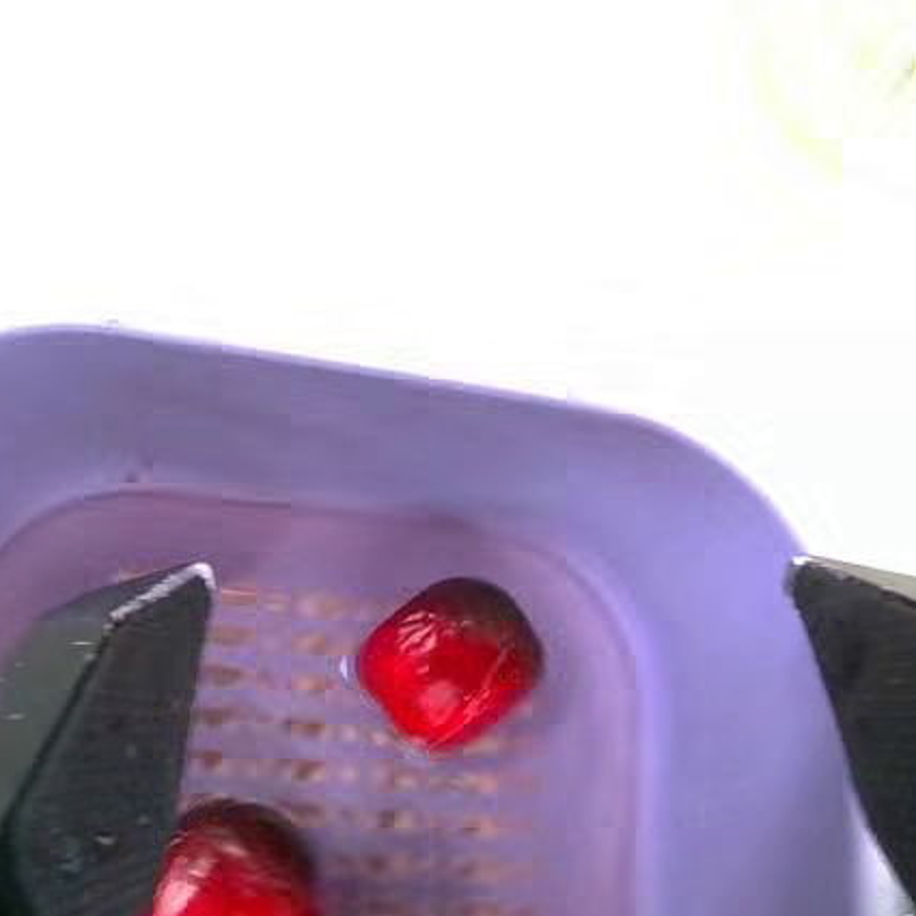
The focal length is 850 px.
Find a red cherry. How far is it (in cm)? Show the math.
Pixel: (455, 658)
Edges: (387, 712), (518, 609)
Span in pixels = sqrt((518 - 387)^2 + (712 - 609)^2) = 167 px
Actual span ≈ 3.2 cm
Distance = focal length * actual span / span in pixels = 850 * 3.2 / 167 = 16.3 cm
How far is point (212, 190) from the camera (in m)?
0.205
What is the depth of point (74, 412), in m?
0.130
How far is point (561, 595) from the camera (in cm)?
17.4
